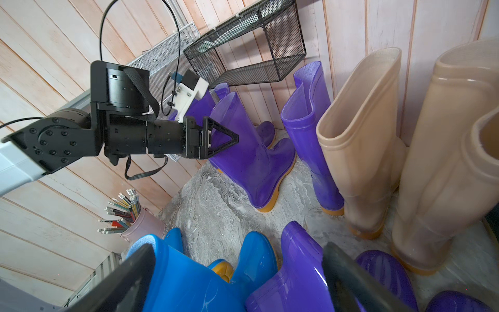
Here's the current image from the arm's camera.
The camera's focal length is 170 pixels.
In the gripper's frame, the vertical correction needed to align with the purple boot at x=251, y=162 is 11.7 cm down.
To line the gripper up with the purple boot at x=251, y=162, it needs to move 2.5 cm to the right.
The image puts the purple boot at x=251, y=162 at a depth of 42.3 cm.
